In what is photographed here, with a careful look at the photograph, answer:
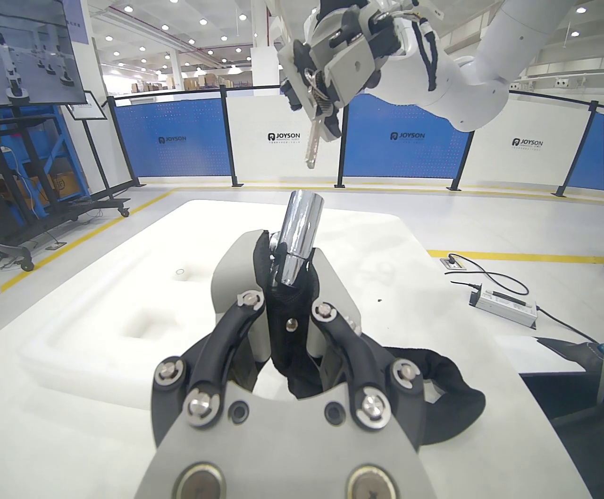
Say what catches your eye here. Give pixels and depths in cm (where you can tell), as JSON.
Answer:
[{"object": "silver key", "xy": [313, 141]}, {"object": "black fabric-covered chain", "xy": [439, 397]}, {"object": "chrome cylinder", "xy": [299, 236], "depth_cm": 11.6}]

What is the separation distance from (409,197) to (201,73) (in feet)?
16.867

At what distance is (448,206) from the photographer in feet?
7.767

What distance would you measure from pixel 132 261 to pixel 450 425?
1.306 ft

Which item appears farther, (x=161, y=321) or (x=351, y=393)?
(x=161, y=321)

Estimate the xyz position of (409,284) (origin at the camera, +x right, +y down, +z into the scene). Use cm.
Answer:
(19.1, 4.8, 35.4)

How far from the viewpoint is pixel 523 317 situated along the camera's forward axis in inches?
38.00

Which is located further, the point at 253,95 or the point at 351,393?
the point at 253,95

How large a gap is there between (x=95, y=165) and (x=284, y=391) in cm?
357.1

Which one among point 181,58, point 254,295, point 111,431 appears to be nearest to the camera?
point 254,295

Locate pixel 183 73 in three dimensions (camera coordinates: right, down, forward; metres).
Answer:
(-2.281, -3.932, 4.705)

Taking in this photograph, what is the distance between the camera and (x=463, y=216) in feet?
7.023

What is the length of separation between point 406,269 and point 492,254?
1.695 m

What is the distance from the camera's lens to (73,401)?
18.4 cm

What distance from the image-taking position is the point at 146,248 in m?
0.345

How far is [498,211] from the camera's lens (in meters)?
2.191

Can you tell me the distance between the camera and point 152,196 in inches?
113.39

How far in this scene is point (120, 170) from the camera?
3.064 metres
